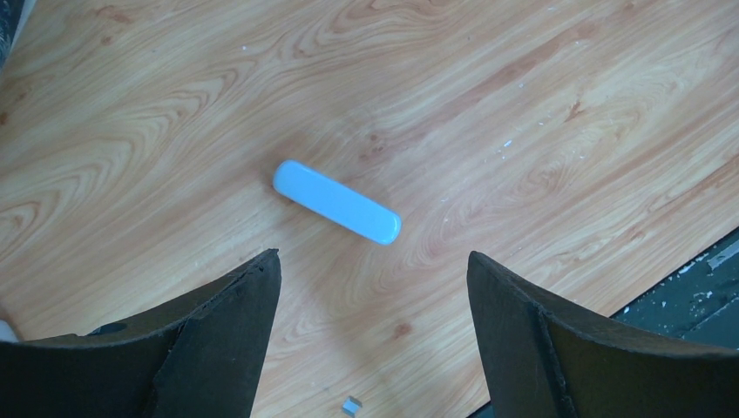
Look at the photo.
the surface at [515, 253] distance from viewpoint: 361 mm
the surface at [64, 126] distance from lens: 289 mm
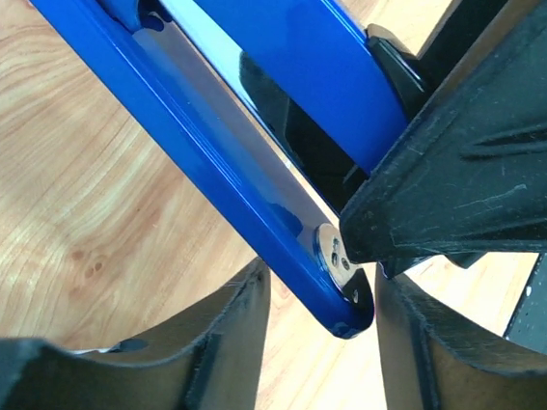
the surface at [268, 106] distance from viewpoint: 105 mm
the surface at [78, 306] distance from lens: 227 mm
